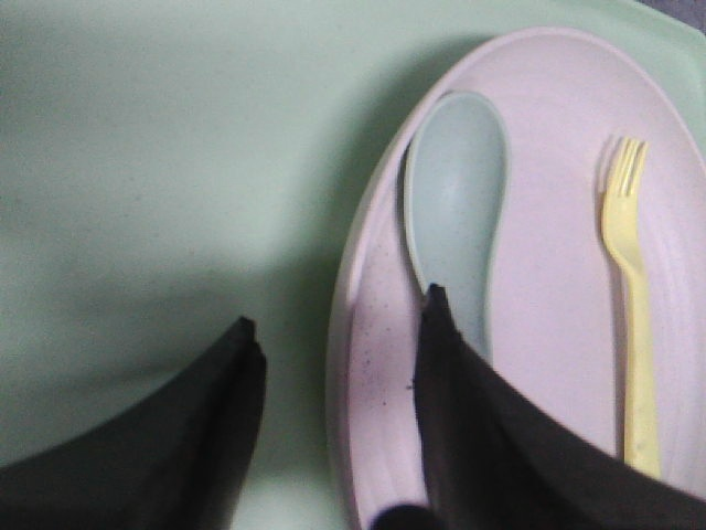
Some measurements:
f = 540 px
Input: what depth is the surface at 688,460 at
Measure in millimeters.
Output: 253 mm.
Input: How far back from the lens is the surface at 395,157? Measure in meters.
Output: 0.140 m.
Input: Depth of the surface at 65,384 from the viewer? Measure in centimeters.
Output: 11.7 cm.
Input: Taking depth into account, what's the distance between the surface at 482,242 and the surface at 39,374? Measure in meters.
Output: 0.131 m.
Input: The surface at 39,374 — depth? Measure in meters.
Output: 0.115 m.
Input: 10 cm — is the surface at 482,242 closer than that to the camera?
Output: No.
